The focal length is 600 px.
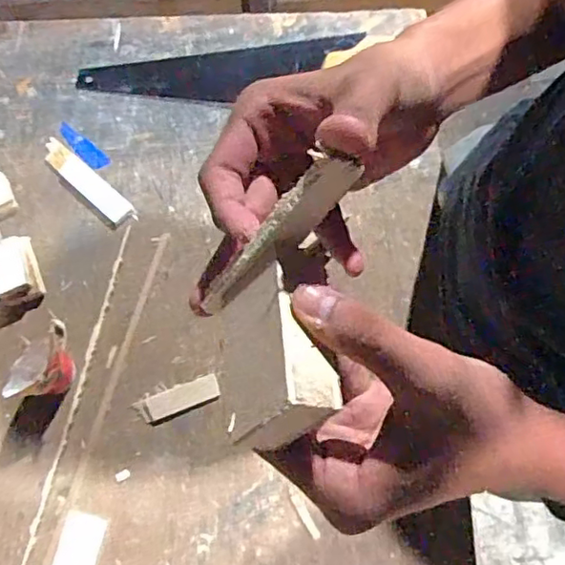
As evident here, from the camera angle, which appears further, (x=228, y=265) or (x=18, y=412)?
(x=18, y=412)

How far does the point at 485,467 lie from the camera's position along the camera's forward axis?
247 mm

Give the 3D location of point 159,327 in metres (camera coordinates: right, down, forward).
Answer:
(-0.132, 0.048, 0.639)

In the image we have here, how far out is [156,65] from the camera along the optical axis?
0.71 meters

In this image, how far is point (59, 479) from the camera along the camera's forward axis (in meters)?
0.60

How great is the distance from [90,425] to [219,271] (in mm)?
407

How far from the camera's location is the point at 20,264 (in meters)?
0.63

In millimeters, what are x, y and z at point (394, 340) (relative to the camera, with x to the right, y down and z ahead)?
(43, 22, 233)

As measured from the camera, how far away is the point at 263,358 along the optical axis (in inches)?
9.52

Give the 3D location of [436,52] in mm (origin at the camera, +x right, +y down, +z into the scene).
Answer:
(75, -111, 290)

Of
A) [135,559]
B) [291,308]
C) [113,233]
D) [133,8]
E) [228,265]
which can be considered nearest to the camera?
[291,308]

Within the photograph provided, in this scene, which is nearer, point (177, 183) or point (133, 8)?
point (177, 183)

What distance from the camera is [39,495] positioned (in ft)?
1.96

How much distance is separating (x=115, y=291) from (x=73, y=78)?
0.28 metres

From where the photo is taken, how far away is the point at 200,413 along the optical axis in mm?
618

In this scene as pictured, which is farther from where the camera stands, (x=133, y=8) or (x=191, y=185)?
(x=133, y=8)

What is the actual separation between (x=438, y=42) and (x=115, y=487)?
1.664 ft

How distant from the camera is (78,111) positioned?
701mm

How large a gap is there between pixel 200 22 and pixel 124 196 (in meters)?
0.24

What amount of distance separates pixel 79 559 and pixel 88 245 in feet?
1.05

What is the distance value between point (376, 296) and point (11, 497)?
0.42 metres

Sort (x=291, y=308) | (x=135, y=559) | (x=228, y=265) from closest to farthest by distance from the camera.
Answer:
(x=291, y=308), (x=228, y=265), (x=135, y=559)

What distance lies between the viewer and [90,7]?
1.37 m
